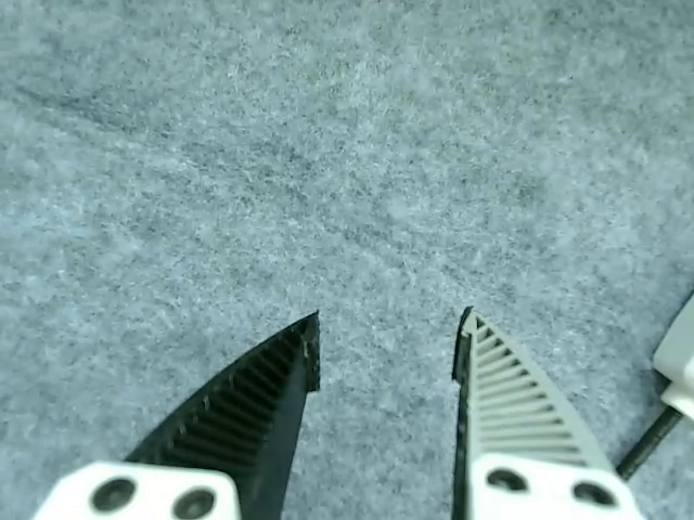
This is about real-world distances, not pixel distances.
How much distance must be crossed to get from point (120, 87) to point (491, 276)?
128 millimetres

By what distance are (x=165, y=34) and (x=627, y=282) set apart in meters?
0.166

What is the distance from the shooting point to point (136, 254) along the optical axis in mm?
148

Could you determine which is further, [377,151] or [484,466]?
[377,151]

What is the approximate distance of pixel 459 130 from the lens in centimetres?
15.6

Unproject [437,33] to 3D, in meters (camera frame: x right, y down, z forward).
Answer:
(0.029, -0.073, 0.156)

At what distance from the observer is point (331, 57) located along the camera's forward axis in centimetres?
15.3

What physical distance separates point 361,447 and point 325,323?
0.135 feet

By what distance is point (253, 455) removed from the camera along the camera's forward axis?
0.086m

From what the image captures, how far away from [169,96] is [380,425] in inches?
4.73

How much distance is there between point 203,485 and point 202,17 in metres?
0.134

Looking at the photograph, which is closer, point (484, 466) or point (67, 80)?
point (484, 466)

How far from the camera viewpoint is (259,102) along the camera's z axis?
0.151 m

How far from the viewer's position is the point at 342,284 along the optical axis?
0.503 ft

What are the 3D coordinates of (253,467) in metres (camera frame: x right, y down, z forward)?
(-0.016, 0.035, 0.083)

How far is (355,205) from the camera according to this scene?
0.154 metres

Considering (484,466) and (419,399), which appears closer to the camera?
(484,466)

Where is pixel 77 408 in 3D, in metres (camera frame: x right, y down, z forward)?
(-0.080, 0.044, 0.147)

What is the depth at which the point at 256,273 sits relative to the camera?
0.495ft

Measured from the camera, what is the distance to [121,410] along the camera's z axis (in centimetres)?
14.8
